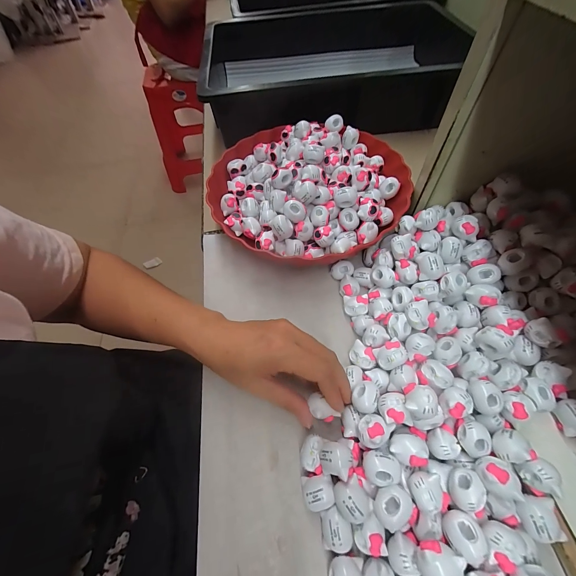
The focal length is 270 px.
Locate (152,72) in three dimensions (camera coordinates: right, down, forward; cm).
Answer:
(-60.8, -96.4, 121.8)

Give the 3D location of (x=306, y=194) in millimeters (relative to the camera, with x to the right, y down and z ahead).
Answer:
(20, -101, 292)

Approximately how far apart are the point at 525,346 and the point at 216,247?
324mm

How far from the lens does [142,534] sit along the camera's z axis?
23.2cm

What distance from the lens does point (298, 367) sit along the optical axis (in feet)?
0.653

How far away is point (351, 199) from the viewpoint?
0.301m

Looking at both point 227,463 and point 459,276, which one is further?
point 459,276

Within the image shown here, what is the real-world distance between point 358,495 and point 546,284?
0.243 meters

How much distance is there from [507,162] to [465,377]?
0.683 ft

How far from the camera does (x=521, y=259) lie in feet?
0.782

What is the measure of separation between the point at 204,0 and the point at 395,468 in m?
1.296

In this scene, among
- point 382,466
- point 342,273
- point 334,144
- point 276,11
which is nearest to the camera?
point 382,466

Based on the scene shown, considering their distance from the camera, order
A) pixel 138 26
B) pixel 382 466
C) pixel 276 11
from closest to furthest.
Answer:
pixel 382 466 < pixel 276 11 < pixel 138 26

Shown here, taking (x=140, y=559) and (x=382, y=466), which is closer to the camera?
(x=382, y=466)

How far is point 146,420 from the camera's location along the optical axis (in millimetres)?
258

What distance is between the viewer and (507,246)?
249 mm

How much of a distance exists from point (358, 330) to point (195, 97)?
4.426 feet

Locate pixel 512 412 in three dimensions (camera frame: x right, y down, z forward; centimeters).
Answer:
(16.6, 9.2, 20.1)

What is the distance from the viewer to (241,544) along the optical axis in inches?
7.71

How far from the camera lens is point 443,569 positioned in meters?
0.160

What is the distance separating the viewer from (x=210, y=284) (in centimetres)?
32.5

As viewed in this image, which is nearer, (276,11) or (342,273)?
(342,273)

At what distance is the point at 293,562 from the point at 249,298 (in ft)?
0.740
